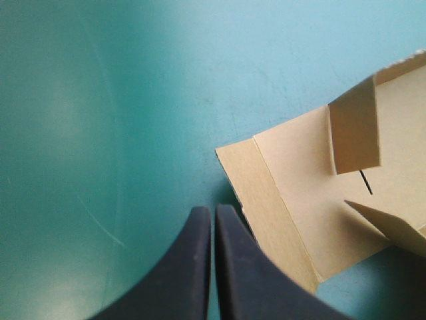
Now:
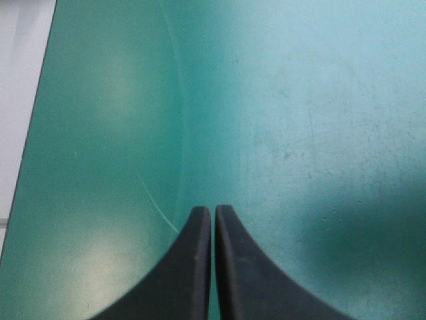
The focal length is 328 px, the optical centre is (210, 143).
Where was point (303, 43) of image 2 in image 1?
[222, 54]
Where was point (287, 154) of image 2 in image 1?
[216, 156]
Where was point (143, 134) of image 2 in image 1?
[78, 153]
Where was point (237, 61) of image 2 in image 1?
[163, 76]
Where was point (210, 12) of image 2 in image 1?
[134, 32]
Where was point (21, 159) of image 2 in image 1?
out of view
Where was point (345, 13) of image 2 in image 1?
[256, 26]
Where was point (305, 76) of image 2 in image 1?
[226, 84]
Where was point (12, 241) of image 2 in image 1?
out of view
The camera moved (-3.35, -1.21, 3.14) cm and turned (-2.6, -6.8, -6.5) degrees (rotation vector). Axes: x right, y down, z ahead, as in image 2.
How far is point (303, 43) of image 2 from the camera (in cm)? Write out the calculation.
Same point in image 1: (222, 54)
Lens distortion: small
Corrected for the turn = (222, 54) rotated by (2.6, 6.8, 6.5) degrees = (273, 41)
Parallax in x = 273 - 303 = -30 px
Pixels from centre = 273 - 210 = 63 px
Depth = (focal length * move right - pixels from centre * move ahead) / parallax = (328 * (-3.35) - 63 * 3.14) / (-30) = (-1098.8 - 197.82) / (-30) = -1296.62 / (-30) = 43.2 cm
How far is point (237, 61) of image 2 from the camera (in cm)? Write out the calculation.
Same point in image 1: (163, 76)
Lens distortion: small
Corrected for the turn = (163, 76) rotated by (2.6, 6.8, 6.5) degrees = (211, 58)
Parallax in x = 211 - 237 = -26 px
Pixels from centre = 211 - 210 = 1 px
Depth = (focal length * move right - pixels from centre * move ahead) / parallax = (328 * (-3.35) - 1 * 3.14) / (-26) = (-1098.8 - 3.14) / (-26) = -1101.94 / (-26) = 42.4 cm
